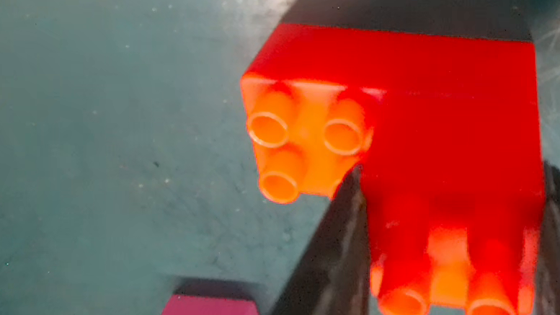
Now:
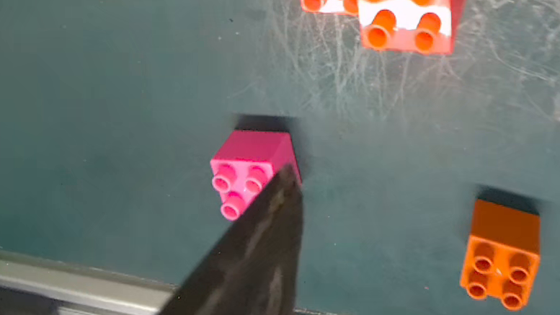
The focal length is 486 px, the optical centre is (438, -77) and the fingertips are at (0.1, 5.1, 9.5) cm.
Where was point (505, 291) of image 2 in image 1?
out of view
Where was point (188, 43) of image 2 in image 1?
[91, 190]
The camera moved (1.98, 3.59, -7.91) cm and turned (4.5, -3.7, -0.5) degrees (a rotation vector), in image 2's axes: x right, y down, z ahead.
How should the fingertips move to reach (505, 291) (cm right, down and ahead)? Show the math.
Match in image 1: out of view, so can't triangulate
Depth by eye ≈ 21.8 cm
Right of the camera ≈ 3.0 cm
Down from the camera ≈ 15.4 cm
Offset = (right, down, depth) − fingertips = (3.0, 15.4, 21.8) − (0.1, 5.1, 9.5) = (2.9, 10.3, 12.3) cm
Between the fingers? no
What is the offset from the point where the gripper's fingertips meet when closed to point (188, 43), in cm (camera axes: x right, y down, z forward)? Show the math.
Match in image 1: (91, 190)
Lens distortion: small
With the camera's turn undone = (91, 190) rotated by (-4.5, 3.7, 0.5) degrees = (119, 226)
Parallax in y = 226 − 43 = 183 px
Pixels from centre = 226 − (-77) = 303 px
Depth = (focal length × move down − pixels from centre × move ahead) ÷ parallax = (486 × 3.59 − 303 × (-7.91)) ÷ 183 = (1744.74 − (-2396.73)) ÷ 183 = 4141.47 ÷ 183 = 22.6 cm
Right of the camera ≈ -11.7 cm
Down from the camera ≈ 5.2 cm
Offset = (right, down, depth) − fingertips = (-11.7, 5.2, 22.6) − (0.1, 5.1, 9.5) = (-11.8, 0.1, 13.1) cm
Between the fingers? no
